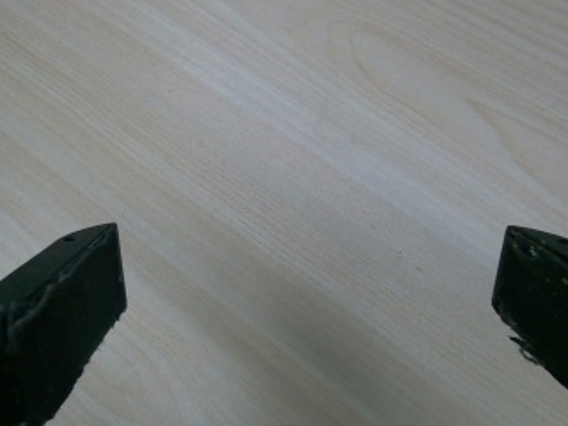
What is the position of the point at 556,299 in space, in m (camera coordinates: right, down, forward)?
(0.050, 0.016, 0.072)

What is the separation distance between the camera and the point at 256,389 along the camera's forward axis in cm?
15.3

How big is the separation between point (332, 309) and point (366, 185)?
5.8 cm

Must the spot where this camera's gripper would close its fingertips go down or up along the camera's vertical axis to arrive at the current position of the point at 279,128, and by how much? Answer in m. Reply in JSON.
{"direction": "up", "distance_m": 0.047}

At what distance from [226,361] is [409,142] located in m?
0.128

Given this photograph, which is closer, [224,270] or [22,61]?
[224,270]

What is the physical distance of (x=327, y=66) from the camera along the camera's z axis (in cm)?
19.7

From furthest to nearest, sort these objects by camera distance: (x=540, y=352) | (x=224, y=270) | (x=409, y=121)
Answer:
1. (x=409, y=121)
2. (x=224, y=270)
3. (x=540, y=352)

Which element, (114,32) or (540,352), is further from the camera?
(114,32)

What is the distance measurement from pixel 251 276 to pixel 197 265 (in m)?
0.024

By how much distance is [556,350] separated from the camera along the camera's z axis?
0.242ft

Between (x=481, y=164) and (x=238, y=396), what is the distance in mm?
148

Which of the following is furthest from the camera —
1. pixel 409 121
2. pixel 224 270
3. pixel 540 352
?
pixel 409 121

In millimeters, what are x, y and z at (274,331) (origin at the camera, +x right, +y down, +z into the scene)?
(-4, 49, 160)

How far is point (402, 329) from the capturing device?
0.524 feet

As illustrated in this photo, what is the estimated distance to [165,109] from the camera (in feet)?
0.624

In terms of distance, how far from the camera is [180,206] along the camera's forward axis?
0.175 meters

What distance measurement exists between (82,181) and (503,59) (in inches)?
8.55

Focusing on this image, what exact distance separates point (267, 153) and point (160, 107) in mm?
59

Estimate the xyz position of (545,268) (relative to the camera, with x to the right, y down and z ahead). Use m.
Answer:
(0.050, 0.011, 0.074)

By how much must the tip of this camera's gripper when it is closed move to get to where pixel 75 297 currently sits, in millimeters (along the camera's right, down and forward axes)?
(-45, 9, -42)

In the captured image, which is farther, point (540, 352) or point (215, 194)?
point (215, 194)

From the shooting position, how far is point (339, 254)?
0.169 meters

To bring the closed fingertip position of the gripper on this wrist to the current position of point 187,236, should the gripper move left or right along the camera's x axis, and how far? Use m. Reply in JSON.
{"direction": "left", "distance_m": 0.049}

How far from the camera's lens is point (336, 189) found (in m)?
0.178

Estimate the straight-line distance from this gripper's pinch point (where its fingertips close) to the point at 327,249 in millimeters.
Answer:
59

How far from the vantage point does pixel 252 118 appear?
0.188 m
